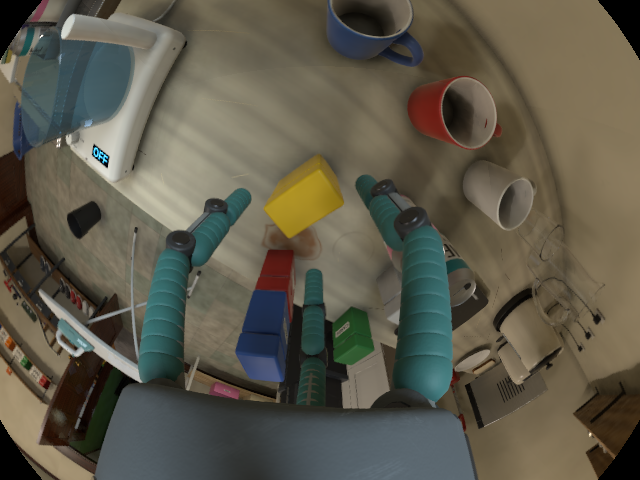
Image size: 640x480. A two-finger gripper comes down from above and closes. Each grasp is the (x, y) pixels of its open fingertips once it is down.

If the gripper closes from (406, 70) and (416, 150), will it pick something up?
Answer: No

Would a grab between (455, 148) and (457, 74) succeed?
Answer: Yes

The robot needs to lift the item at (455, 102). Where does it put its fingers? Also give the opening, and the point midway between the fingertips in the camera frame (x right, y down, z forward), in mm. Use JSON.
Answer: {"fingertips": [[451, 73], [455, 149]], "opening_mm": 90, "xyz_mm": [151, -144, 186]}

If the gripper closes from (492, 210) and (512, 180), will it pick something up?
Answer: No

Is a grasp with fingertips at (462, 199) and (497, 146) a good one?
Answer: No

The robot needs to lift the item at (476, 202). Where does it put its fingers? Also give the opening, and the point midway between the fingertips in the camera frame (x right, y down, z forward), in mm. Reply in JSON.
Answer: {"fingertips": [[489, 222], [515, 168]], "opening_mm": 90, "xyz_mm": [263, -63, 237]}

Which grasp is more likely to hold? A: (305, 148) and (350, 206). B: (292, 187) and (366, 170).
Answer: A

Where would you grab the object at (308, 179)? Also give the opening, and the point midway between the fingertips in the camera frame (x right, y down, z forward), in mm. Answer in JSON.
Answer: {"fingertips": [[291, 160], [313, 228]], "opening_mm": 85, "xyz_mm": [-19, -48, 242]}

